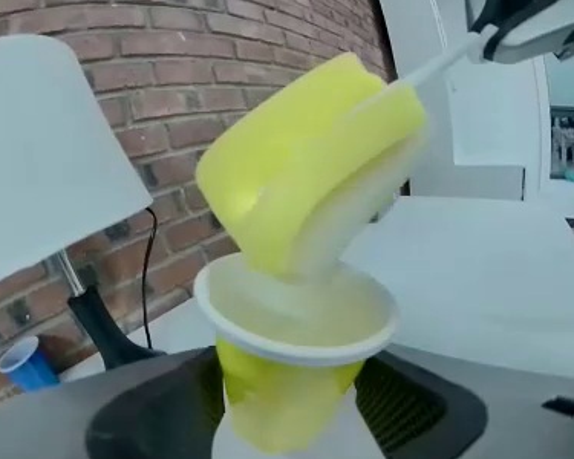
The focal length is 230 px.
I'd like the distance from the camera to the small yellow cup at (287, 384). That's 6.2 cm.
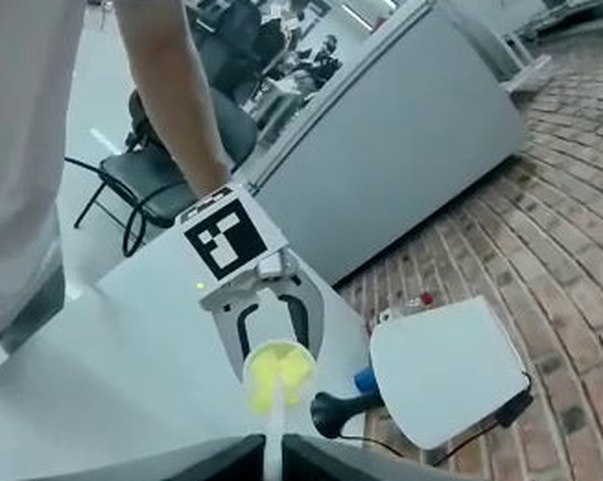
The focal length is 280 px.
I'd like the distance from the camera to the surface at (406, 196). That's 95.3 cm.
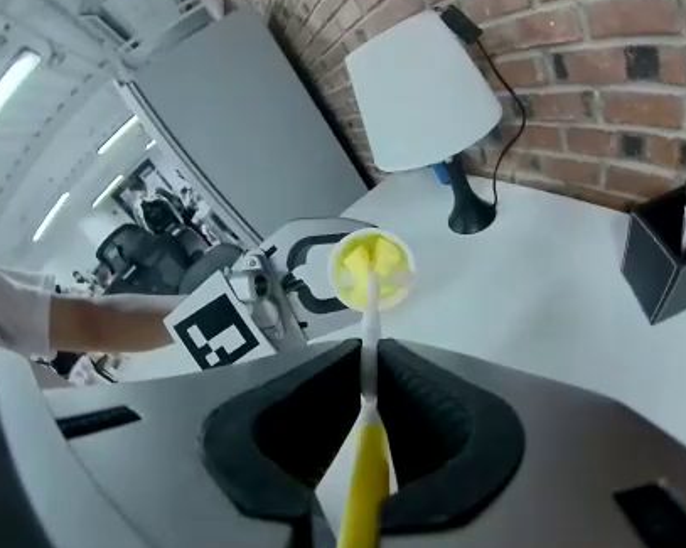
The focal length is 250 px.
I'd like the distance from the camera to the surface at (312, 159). That's 92.9 cm.
